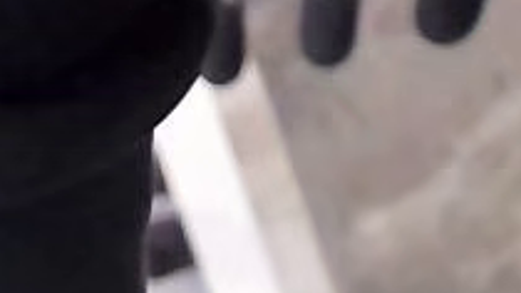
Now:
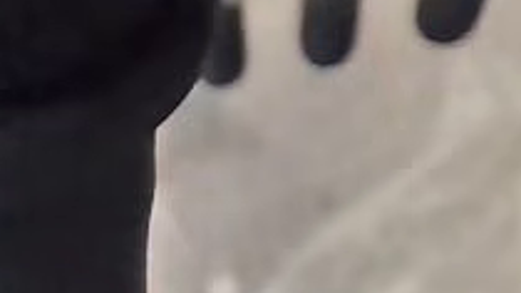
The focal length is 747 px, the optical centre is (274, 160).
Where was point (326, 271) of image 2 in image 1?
[500, 153]
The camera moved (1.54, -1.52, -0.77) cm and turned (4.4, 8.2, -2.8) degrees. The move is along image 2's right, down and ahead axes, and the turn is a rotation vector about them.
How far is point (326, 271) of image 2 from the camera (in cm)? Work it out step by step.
Same point in image 1: (500, 153)
Lens distortion: small
With the camera's turn undone = (500, 153) rotated by (-4.4, -8.2, 2.8) degrees = (387, 218)
Parallax in x = 387 - 326 = 61 px
Pixels from centre = 387 - 274 = 113 px
Depth = (focal length * move right - pixels from centre * move ahead) / parallax = (747 * 1.54 - 113 * (-0.77)) / 61 = (1150.38 - (-87.01)) / 61 = 1237.39 / 61 = 20.3 cm
